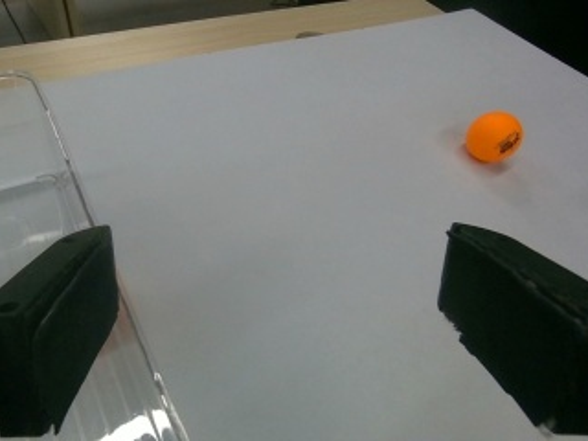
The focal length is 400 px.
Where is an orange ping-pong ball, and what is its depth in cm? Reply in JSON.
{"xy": [495, 135], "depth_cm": 31.0}
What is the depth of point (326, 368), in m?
0.210
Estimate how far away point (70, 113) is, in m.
0.306
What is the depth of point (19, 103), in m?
0.305
